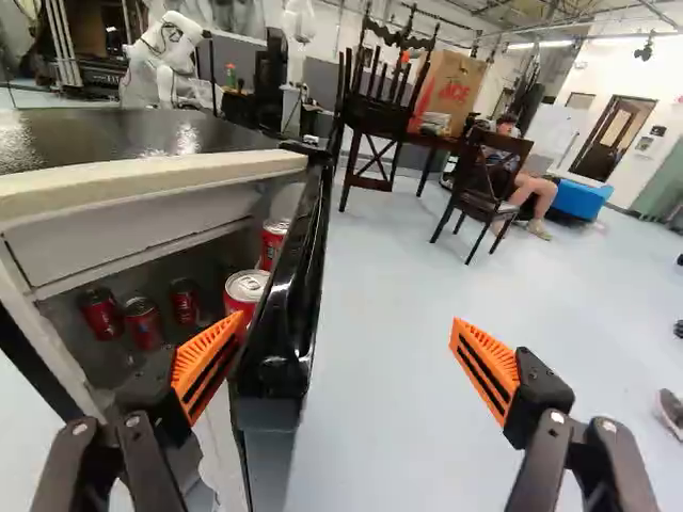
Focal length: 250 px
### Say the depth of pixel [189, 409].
4.5 inches

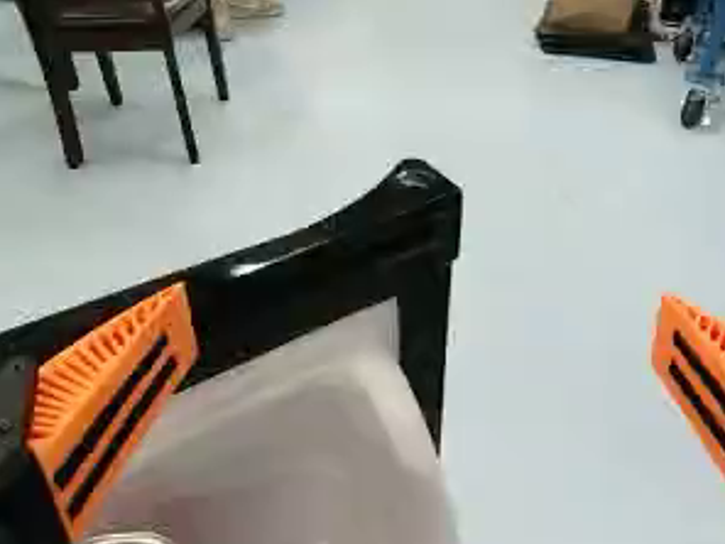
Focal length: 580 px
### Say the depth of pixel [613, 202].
60.4 inches

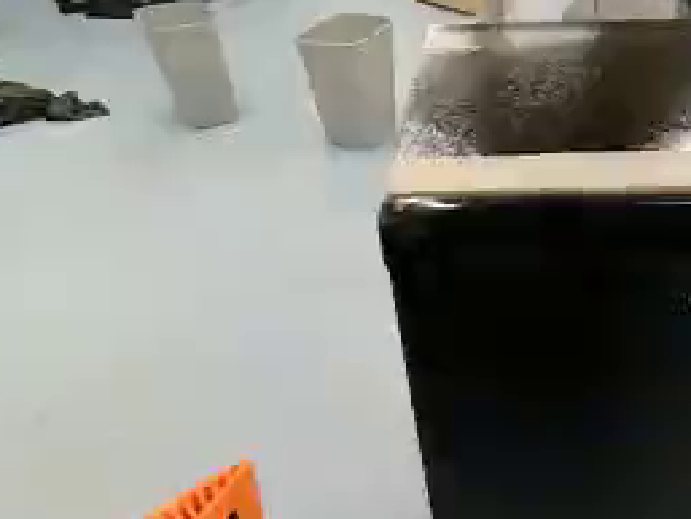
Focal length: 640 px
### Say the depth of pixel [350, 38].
95.3 inches

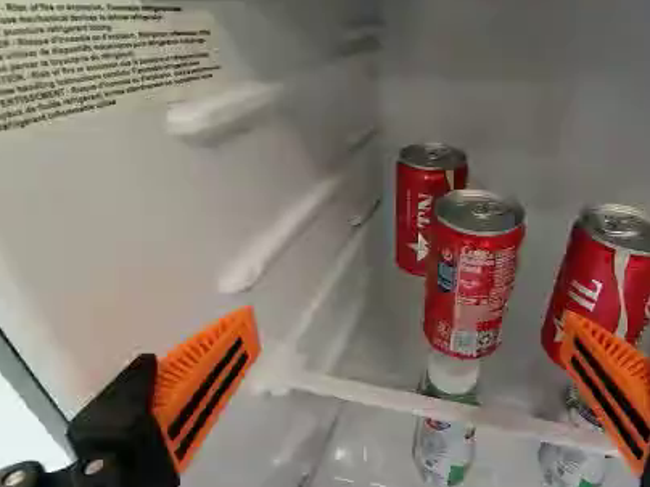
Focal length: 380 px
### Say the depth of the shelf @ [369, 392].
9.6 inches

